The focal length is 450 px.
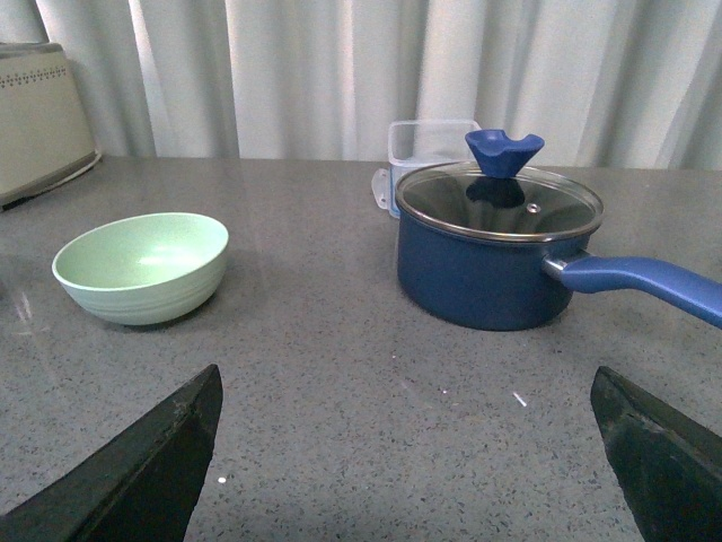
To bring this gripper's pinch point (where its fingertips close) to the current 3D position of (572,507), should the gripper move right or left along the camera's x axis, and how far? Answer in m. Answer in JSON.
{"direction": "right", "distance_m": 0.105}

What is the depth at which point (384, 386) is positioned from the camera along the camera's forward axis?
31.6 cm

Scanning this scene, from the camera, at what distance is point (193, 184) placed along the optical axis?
26.47 inches

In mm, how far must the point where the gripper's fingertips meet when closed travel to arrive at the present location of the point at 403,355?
248

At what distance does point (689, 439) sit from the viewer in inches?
2.94

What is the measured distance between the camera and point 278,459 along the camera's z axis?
265mm

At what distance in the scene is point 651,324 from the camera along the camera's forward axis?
37.8cm

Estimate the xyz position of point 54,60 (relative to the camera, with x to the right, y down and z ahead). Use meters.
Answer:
(-0.458, -0.323, 0.664)

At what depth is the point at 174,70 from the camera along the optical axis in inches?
28.49

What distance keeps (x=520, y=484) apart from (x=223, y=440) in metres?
0.18

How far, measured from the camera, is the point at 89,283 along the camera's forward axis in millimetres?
375

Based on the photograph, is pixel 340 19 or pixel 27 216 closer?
pixel 27 216

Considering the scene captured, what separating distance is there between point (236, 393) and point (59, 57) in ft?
2.18

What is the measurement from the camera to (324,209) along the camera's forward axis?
0.59 meters

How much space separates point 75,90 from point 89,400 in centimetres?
61.8

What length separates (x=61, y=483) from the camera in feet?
0.21

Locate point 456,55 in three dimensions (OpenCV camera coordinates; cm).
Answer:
(14.2, -33.0, 66.8)

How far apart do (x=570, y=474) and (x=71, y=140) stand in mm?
804

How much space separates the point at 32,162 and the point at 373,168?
0.50m

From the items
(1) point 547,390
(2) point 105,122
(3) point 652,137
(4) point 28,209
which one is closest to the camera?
(1) point 547,390

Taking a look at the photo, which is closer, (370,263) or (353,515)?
(353,515)

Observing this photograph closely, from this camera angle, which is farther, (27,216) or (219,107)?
(219,107)

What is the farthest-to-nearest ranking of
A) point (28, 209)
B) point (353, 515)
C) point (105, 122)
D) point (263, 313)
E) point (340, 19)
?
point (105, 122) → point (340, 19) → point (28, 209) → point (263, 313) → point (353, 515)

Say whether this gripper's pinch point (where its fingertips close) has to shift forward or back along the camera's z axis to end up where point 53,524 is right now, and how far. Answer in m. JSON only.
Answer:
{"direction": "back", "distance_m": 0.042}

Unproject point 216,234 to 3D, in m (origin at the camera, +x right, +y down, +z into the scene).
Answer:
(-0.136, -0.039, 0.419)

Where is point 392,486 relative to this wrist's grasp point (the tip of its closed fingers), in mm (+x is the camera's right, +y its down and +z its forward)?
(9, 95, 150)

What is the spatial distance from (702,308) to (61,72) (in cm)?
84.6
